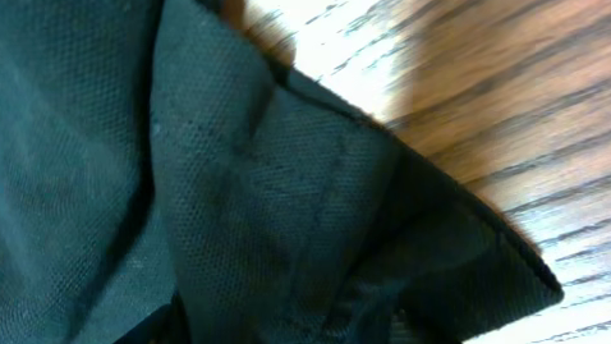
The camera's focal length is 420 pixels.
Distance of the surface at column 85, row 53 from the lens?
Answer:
~6.0 centimetres.
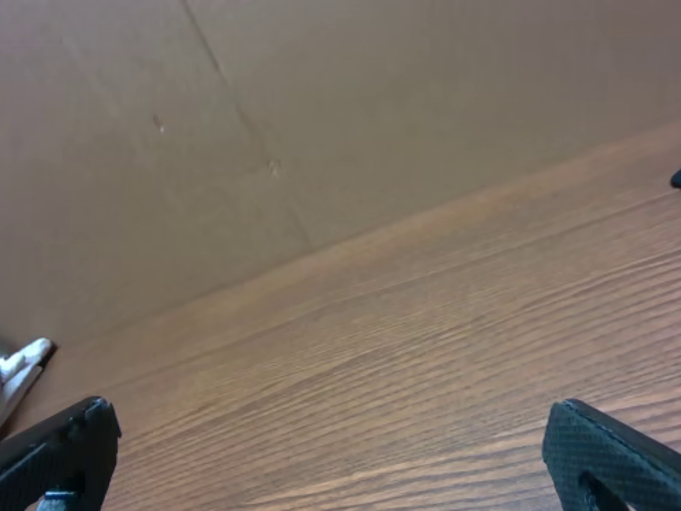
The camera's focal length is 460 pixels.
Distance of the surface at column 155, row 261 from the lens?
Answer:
~65.6 centimetres.
